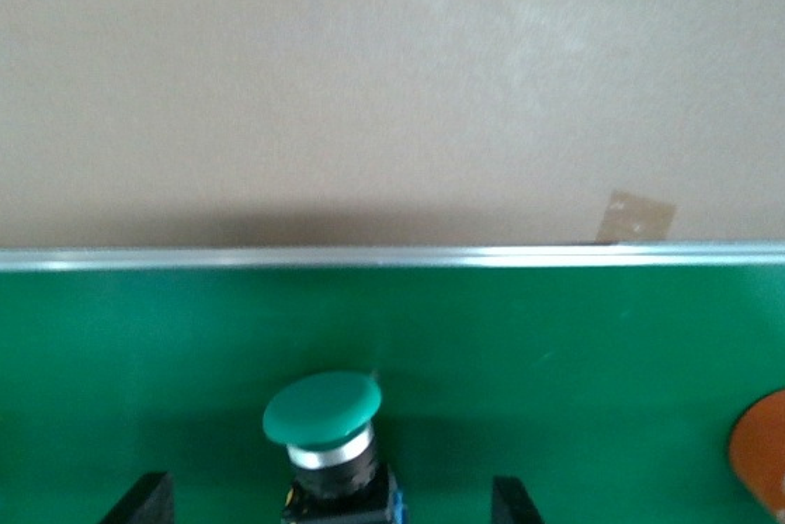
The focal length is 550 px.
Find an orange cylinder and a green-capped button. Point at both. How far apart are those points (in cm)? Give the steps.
Orange cylinder: at (773, 446), depth ~ 17.7 cm
Green-capped button: at (318, 410), depth ~ 18.2 cm
Gap in the image plane ~ 15.1 cm
Depth gap = 18.2 - 17.7 = 0.5 cm
Distance = sqrt(gap in the image plane**2 + depth gap**2) = sqrt(15.1**2 + 0.5**2) = 15.1 cm
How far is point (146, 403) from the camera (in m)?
0.201
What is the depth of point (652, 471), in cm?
19.3
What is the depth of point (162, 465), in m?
0.208
